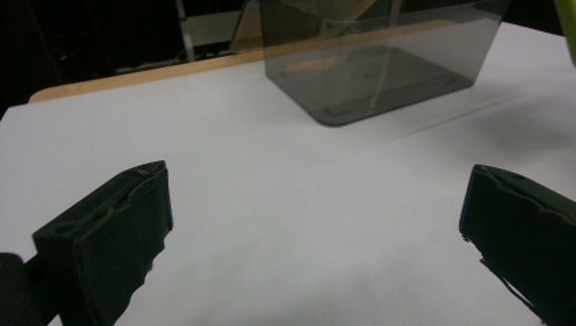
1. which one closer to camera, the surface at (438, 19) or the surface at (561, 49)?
surface at (438, 19)
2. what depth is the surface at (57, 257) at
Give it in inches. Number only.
2
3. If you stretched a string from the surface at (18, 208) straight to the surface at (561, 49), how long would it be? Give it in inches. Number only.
27
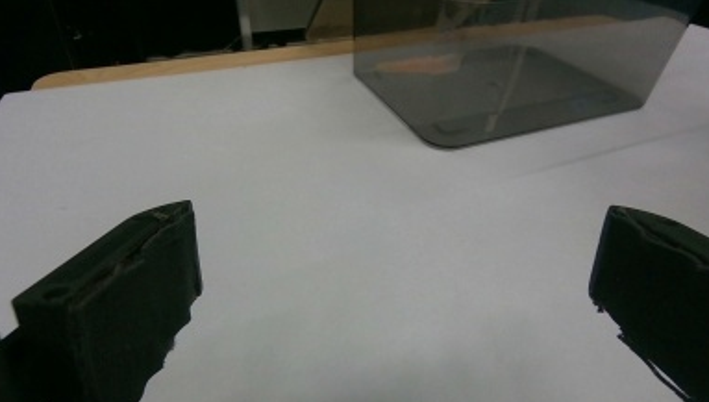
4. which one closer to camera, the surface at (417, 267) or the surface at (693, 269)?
surface at (693, 269)
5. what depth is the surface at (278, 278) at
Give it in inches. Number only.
8
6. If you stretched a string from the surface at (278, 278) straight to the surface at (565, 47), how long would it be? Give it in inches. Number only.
9
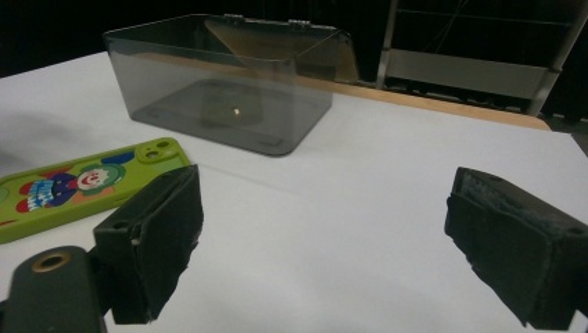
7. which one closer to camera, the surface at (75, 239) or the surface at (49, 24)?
surface at (75, 239)
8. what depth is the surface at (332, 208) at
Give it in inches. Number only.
10
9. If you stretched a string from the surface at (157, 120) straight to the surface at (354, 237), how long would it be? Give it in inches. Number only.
10
